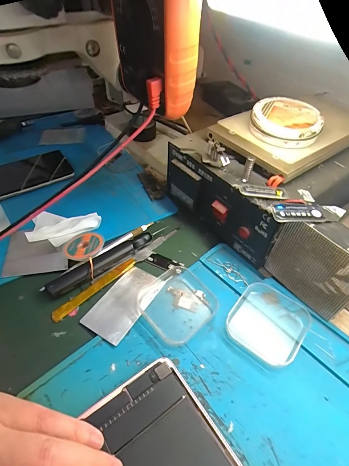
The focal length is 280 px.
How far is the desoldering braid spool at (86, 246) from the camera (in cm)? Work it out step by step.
Edges: (67, 258), (101, 235)
Actual size ≈ 4.6 cm
Apparent size = √((101 - 67)² + (258 - 235)²) = 41 px
Depth = focal length · actual size / apparent size = 280 · 4.6 / 41 = 31.4 cm
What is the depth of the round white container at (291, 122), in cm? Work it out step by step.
Edges: (249, 122), (324, 122)
Actual size ≈ 8.0 cm
Apparent size = 324 - 249 = 75 px
Depth = focal length · actual size / apparent size = 280 · 8.0 / 75 = 29.9 cm
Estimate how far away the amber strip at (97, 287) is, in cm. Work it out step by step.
Edges: (52, 320), (133, 259)
Actual size ≈ 10.4 cm
Apparent size = √((133 - 52)² + (320 - 259)²) = 101 px
Depth = focal length · actual size / apparent size = 280 · 10.4 / 101 = 28.8 cm
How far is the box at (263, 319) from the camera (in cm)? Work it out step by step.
Edges: (234, 304), (301, 344)
Actual size ≈ 7.4 cm
Apparent size = √((301 - 234)² + (344 - 304)²) = 78 px
Depth = focal length · actual size / apparent size = 280 · 7.4 / 78 = 26.6 cm
